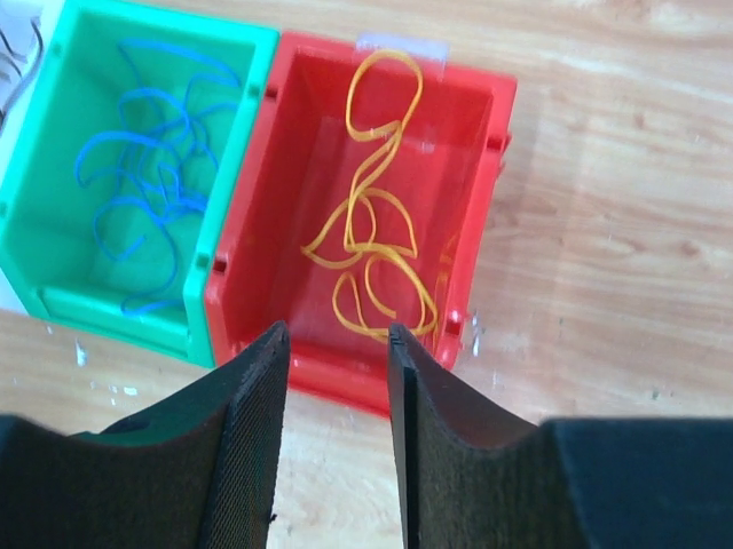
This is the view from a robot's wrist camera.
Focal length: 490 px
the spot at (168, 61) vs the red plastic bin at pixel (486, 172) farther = The spot at (168, 61).
